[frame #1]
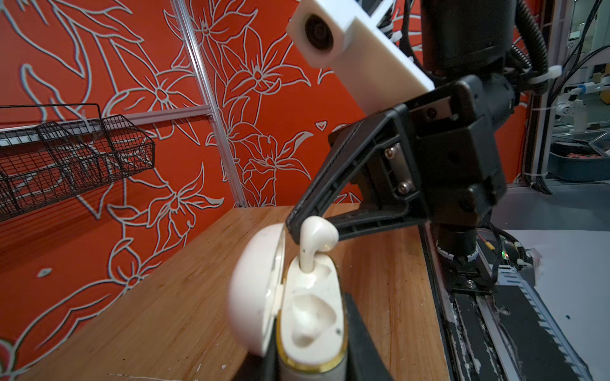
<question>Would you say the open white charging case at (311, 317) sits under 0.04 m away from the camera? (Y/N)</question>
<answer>N</answer>
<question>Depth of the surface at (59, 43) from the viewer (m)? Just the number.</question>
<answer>0.467</answer>
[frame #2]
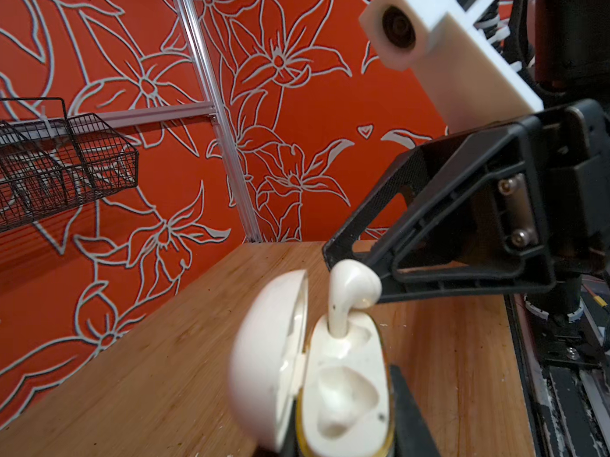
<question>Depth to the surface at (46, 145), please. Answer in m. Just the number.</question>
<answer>0.568</answer>
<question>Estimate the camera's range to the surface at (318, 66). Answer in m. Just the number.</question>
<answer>0.728</answer>
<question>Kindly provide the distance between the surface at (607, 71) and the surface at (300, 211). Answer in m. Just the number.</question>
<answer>0.813</answer>
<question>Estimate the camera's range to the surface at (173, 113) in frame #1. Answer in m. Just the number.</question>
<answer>0.713</answer>
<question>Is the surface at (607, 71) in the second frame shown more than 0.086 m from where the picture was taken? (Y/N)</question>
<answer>Y</answer>
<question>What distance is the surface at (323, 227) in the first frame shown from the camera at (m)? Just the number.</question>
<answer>0.092</answer>
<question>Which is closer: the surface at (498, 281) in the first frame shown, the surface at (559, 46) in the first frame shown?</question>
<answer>surface at (498, 281) in the first frame shown</answer>
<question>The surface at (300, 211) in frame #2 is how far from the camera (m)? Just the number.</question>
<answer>0.928</answer>
